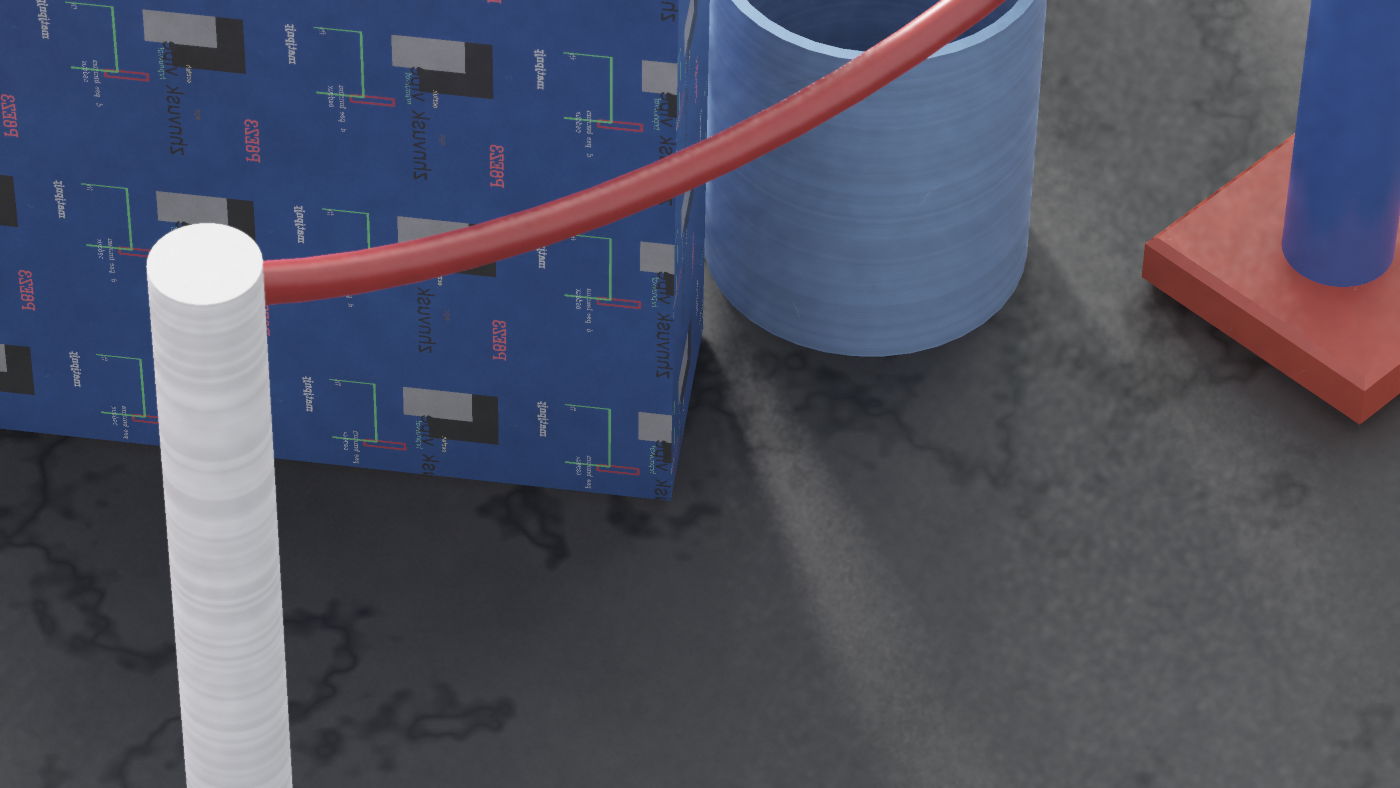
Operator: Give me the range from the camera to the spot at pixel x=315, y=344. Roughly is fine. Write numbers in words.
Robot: One hundred twenty-seven centimetres
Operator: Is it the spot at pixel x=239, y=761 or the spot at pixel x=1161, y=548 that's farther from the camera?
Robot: The spot at pixel x=1161, y=548
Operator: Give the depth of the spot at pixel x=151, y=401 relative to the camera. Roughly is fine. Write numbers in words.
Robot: One hundred twenty-nine centimetres
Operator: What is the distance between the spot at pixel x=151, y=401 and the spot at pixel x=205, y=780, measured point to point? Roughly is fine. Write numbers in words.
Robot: Twenty-two centimetres
